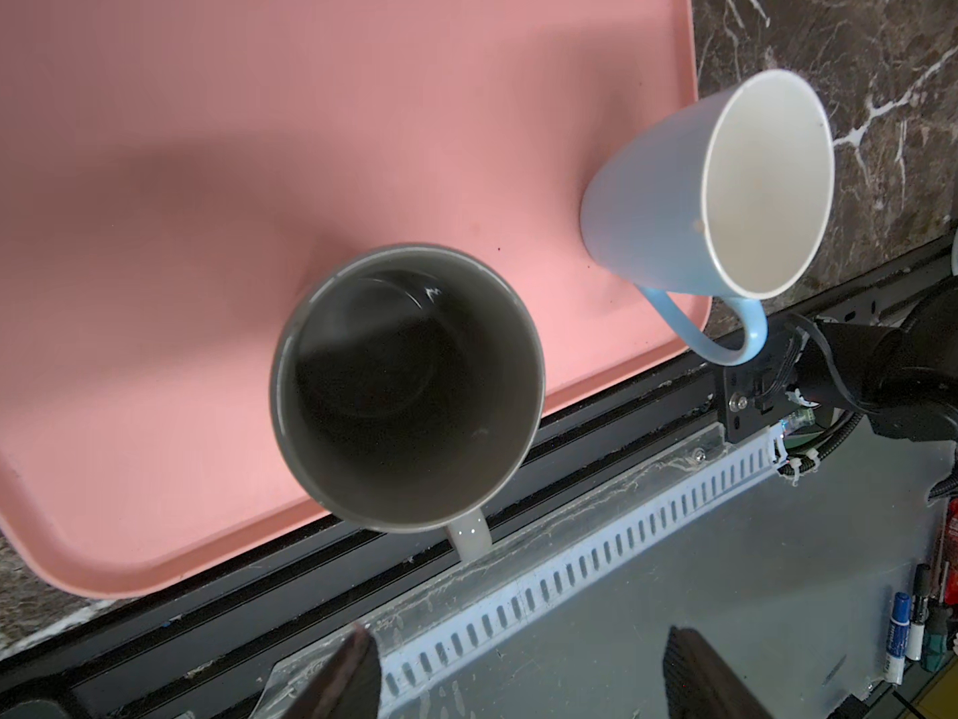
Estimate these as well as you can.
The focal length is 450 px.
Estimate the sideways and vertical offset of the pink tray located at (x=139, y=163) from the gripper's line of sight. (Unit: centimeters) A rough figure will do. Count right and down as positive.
(-15, -9)

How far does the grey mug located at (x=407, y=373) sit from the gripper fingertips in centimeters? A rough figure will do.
17

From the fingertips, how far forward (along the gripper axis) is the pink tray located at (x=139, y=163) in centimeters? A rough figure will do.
14

